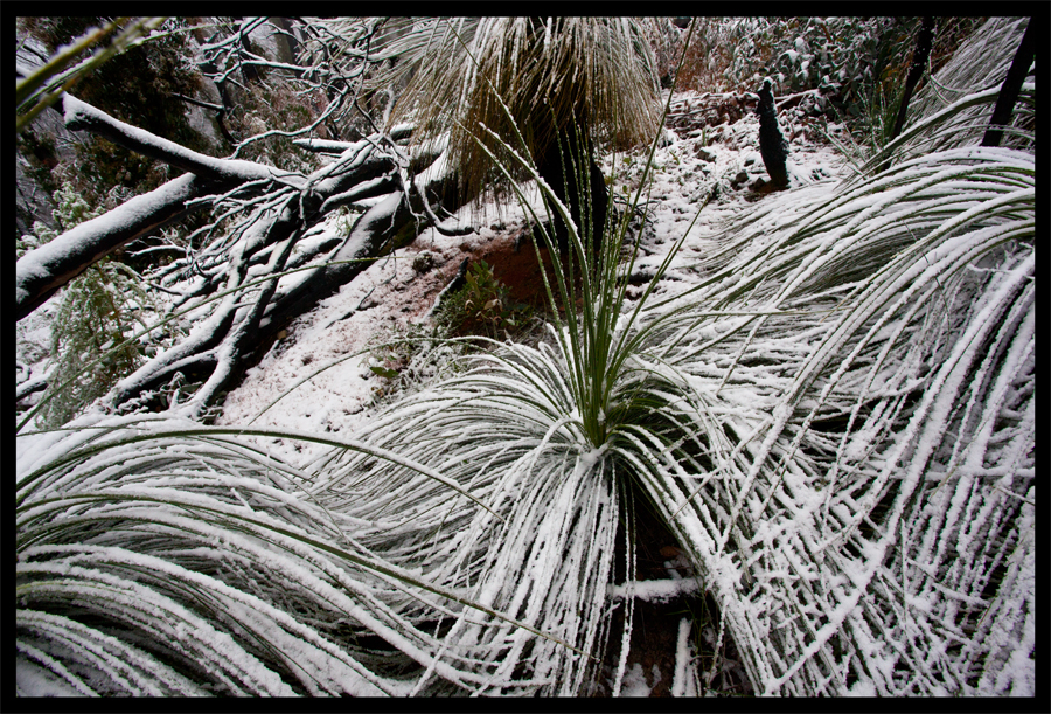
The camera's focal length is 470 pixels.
For a two-finger grasp, how wide is the snow-covered log located at x=97, y=240? Report lengths in m. Digits only. 0.16
Tell me how far it is between the grass tree crown located at x=522, y=81 and the snow-covered log located at x=97, y=240. Report lengths in m. Digits only. 1.91
Camera-to-snow-covered log located at x=97, y=240 range? Report lengths in m. Digits only. 1.97
What distance is the grass tree crown located at x=522, y=81 from the camera at? Report lengths in m. Digits only. 2.07
